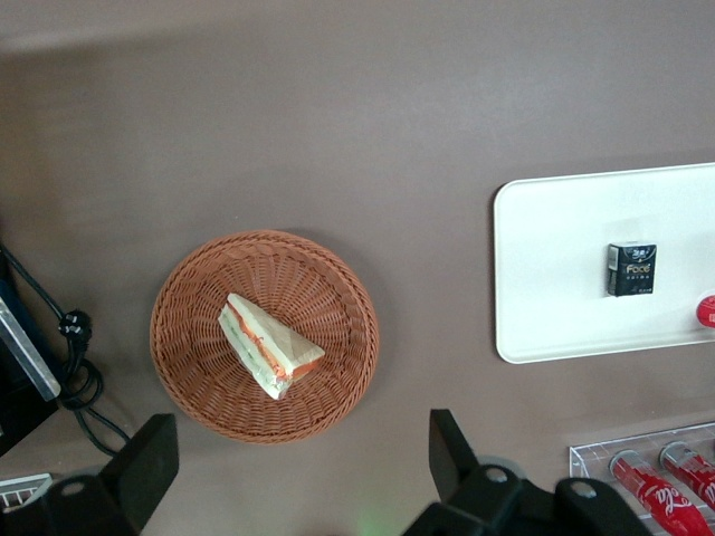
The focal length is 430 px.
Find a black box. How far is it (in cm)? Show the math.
Pixel: (631, 259)
Opposite edges: (632, 242), (632, 294)
Size in the image = 294 − 242 = 52 px
Physical size ≈ 7.3 cm
Depth = focal length × physical size ÷ size in the image = 430 × 7.3 ÷ 52 = 60.4 cm
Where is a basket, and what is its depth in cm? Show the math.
Pixel: (279, 270)
Opposite edges: (151, 336), (378, 336)
Size in the image = 378 − 151 = 227 px
Physical size ≈ 28.8 cm
Depth = focal length × physical size ÷ size in the image = 430 × 28.8 ÷ 227 = 54.6 cm
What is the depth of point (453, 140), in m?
0.57
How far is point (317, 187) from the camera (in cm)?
57.2
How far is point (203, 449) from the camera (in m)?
0.64
